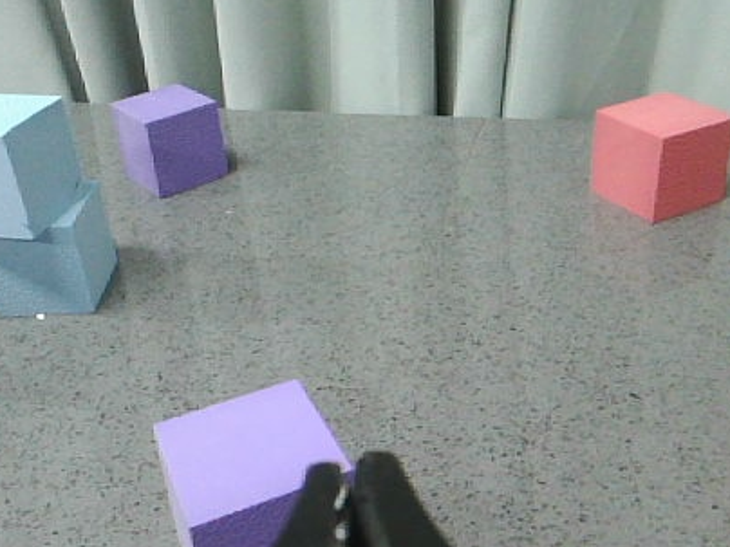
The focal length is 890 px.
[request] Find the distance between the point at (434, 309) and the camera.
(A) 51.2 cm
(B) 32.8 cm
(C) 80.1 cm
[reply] A
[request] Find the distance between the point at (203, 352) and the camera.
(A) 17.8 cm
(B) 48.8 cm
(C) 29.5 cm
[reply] B
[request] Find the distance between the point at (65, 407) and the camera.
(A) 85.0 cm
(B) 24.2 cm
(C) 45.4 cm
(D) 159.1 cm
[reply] C
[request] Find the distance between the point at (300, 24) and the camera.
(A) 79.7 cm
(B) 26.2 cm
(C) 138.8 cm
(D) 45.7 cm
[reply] A
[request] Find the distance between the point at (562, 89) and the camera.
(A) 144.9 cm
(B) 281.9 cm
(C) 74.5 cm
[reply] C
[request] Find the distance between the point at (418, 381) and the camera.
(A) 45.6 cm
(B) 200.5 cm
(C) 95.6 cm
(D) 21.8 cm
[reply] A
